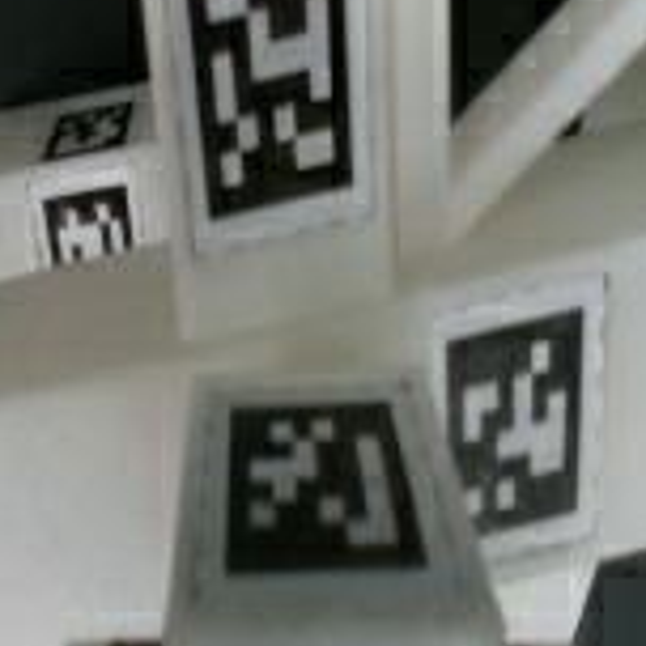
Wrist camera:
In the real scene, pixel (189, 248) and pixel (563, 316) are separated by five centimetres, point to point.
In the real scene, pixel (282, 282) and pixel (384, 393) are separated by two centimetres, point to point.
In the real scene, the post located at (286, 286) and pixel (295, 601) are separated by four centimetres, point to point.
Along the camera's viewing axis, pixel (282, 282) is nine centimetres out.
